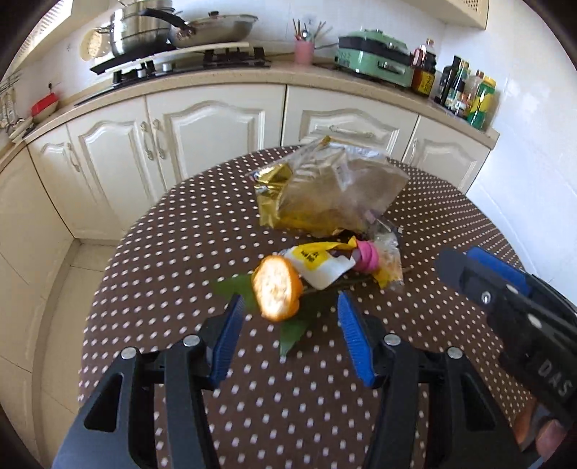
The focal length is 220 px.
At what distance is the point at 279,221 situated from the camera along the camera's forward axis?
14.9 centimetres

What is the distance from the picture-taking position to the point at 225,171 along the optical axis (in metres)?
0.26

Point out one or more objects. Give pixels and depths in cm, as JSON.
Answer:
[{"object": "green appliance", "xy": [375, 58], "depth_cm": 48.4}, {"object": "orange peel", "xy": [275, 293], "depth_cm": 13.5}, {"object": "round brown polka-dot table", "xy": [173, 274], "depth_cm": 16.0}]

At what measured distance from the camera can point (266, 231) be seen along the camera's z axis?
197 mm

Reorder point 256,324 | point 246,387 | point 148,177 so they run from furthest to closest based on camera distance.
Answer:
point 148,177 > point 256,324 > point 246,387

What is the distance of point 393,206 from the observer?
9.68 inches

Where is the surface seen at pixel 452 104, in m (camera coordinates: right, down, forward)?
(0.634, -0.536, 0.569)

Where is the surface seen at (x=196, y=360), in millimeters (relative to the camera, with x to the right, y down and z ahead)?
(-34, 43, 66)

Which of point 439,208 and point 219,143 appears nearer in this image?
point 439,208

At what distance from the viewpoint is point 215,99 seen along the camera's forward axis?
488 mm

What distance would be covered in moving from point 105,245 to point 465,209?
1.52 metres

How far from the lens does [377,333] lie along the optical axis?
0.08m

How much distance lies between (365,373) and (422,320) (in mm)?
121

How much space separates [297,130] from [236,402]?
630 millimetres

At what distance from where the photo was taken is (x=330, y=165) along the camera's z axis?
0.14 metres

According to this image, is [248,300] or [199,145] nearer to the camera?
[248,300]

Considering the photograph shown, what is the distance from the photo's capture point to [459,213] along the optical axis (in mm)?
260

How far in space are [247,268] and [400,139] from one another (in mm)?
663
